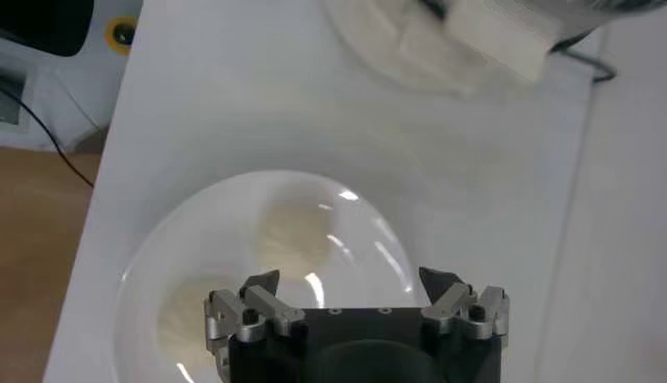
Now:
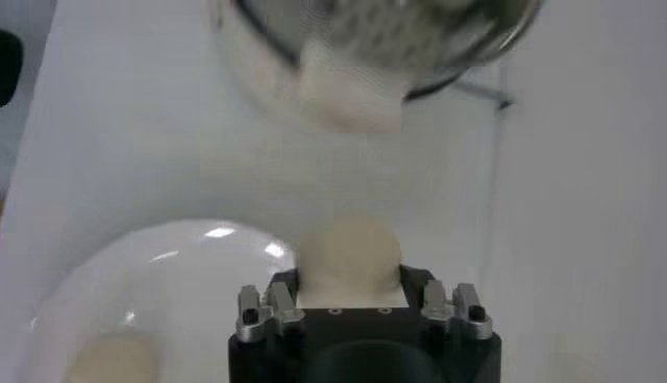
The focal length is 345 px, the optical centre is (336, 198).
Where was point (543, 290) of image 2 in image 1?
[584, 288]
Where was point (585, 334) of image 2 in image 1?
[620, 336]
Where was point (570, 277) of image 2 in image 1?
[613, 278]
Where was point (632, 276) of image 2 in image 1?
out of view
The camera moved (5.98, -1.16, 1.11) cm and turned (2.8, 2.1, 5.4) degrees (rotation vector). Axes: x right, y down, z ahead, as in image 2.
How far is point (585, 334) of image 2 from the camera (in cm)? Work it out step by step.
Match in image 1: (620, 336)
Lens distortion: small
With the camera's turn undone = (620, 336) rotated by (-2.8, -2.1, -5.4) degrees = (617, 325)
Parallax in x = 617 - 585 = 32 px
Pixels from centre = 617 - 336 = 281 px
Depth = (focal length · move right - pixels from centre · move ahead) / parallax = (345 · 5.98 - 281 · 1.11) / 32 = (2063.1 - 311.91) / 32 = 1751.19 / 32 = 54.7 cm
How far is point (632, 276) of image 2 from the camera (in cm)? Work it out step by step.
Match in image 1: out of view, so can't triangulate
Depth by eye ≈ 58.0 cm
